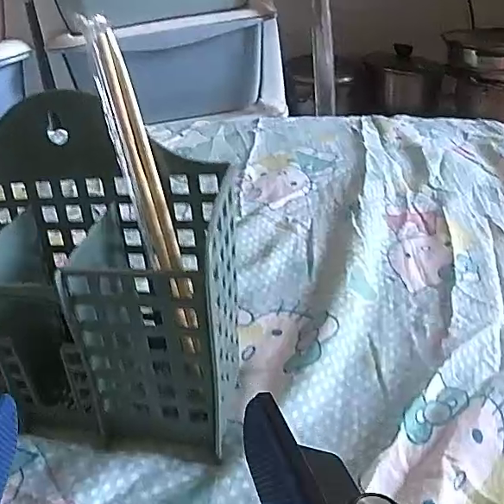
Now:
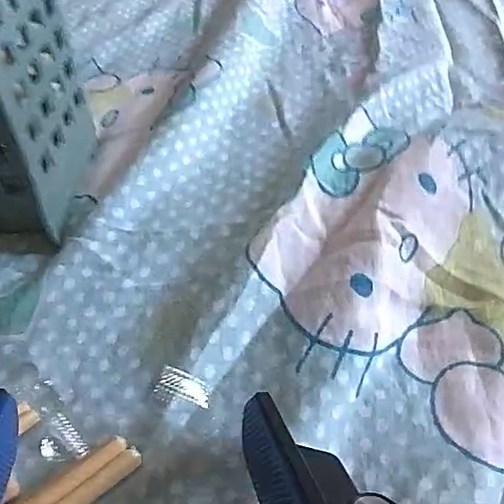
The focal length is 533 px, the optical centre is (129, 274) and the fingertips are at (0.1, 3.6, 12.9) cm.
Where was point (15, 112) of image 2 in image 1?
[217, 372]
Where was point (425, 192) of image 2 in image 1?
[474, 442]
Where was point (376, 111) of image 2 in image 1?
[447, 373]
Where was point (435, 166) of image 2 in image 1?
[483, 422]
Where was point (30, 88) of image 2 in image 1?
[222, 347]
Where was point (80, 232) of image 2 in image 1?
[239, 453]
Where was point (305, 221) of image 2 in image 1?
[396, 462]
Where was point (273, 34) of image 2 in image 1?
[372, 289]
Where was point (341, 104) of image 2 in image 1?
[423, 368]
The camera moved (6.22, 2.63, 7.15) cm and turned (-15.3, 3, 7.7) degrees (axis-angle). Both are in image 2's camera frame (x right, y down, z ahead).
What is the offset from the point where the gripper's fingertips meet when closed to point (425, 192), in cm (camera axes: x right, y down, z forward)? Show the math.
In image 1: (474, 442)
Lens distortion: too large to triangulate
Estimated depth ~ 14.8 cm
Right of the camera ~ 9.3 cm
Down from the camera ~ -2.6 cm
From the fingertips = (right, down, depth) - fingertips = (9.3, -2.6, 14.8) - (0.1, 3.6, 12.9) = (9.2, -6.2, 1.9) cm
Would the fingertips close on that exact spot? no
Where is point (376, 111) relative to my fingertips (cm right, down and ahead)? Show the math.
In image 1: (447, 373)
Lens distortion: too large to triangulate
Estimated depth ~ 17.8 cm
Right of the camera ~ 9.3 cm
Down from the camera ~ -6.1 cm
From the fingertips = (right, down, depth) - fingertips = (9.3, -6.1, 17.8) - (0.1, 3.6, 12.9) = (9.2, -9.7, 4.9) cm
Would the fingertips close on that exact spot? no
